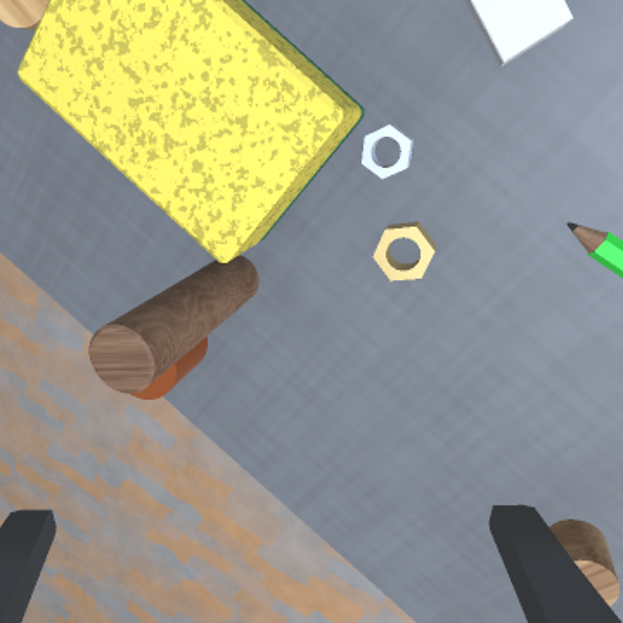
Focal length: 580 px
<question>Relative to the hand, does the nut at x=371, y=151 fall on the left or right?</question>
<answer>Right</answer>
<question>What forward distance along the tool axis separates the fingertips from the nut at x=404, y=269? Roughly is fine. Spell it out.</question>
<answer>Twelve centimetres</answer>
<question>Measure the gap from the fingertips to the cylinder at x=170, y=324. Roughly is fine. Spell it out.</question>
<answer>Eight centimetres</answer>
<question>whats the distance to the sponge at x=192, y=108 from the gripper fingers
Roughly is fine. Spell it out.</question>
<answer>Thirteen centimetres</answer>
